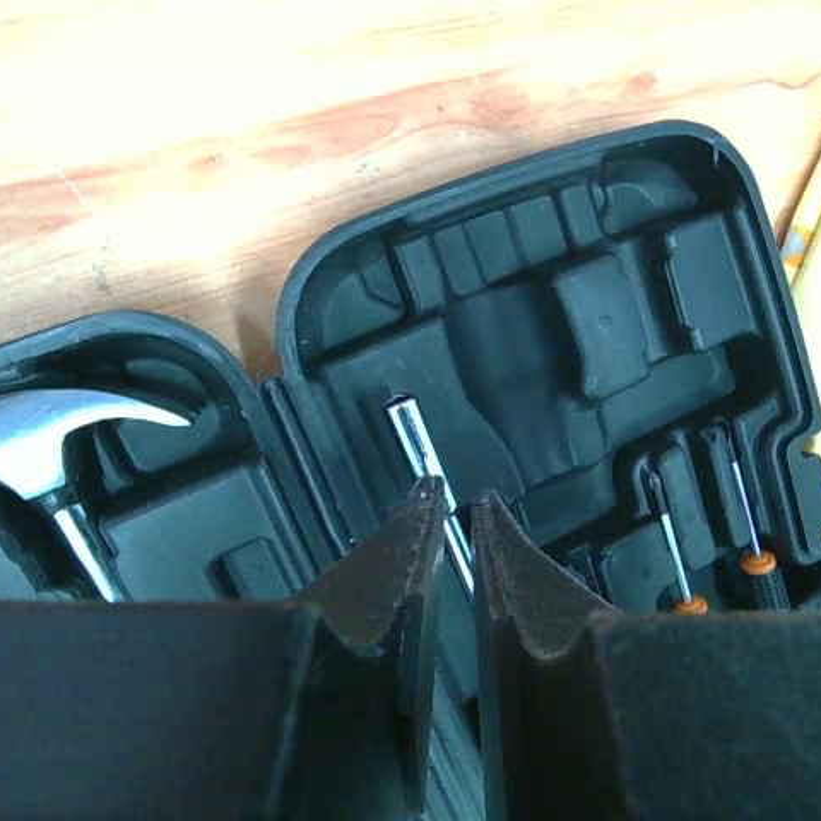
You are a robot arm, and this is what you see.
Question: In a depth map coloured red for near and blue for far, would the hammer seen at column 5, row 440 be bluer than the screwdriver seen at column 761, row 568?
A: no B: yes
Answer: A

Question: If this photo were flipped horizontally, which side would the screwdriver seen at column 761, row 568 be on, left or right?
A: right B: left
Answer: B

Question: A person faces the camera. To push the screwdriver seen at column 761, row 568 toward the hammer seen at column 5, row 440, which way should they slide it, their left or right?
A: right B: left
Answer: A

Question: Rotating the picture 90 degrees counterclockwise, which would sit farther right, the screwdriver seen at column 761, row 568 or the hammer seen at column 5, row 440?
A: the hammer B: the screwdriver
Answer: B

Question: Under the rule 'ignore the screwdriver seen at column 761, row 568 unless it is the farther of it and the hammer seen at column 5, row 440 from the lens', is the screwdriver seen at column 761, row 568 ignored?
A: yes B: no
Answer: B

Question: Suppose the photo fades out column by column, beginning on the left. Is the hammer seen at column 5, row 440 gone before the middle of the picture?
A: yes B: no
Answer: A

